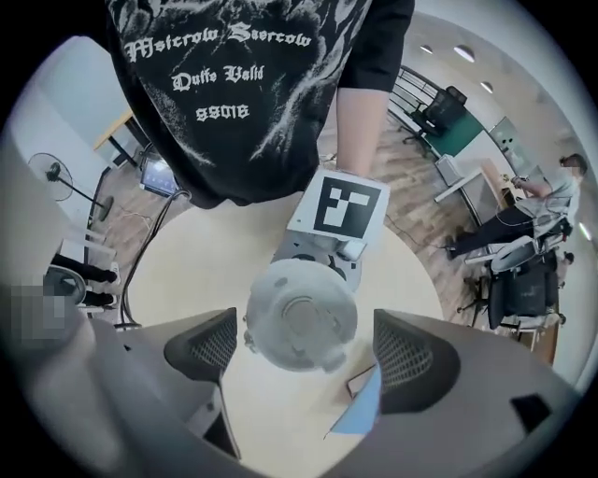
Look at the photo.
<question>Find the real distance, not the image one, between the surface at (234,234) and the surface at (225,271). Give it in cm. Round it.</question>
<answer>8</answer>
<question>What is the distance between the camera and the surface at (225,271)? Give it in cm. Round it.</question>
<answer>28</answer>
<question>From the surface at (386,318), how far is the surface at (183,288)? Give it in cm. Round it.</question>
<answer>38</answer>
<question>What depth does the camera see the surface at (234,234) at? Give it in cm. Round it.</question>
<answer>30</answer>
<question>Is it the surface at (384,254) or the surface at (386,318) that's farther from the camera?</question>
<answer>surface at (384,254)</answer>
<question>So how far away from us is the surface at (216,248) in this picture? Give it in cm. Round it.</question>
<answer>29</answer>
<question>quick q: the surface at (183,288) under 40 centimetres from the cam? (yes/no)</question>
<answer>Yes</answer>
